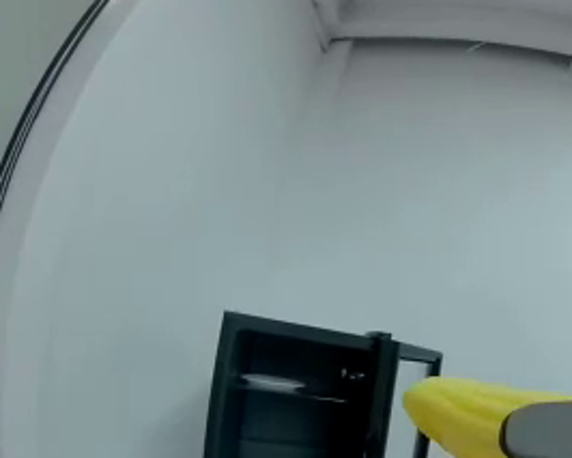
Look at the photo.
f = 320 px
depth from camera for the surface at <205, 254>
Answer in metres. Round it.
=> 1.3 meters
The surface at <381, 93>: less than 3 meters from camera?
=> yes
Is it more than 0.6 meters from the camera to the surface at <306, 287>?
=> yes
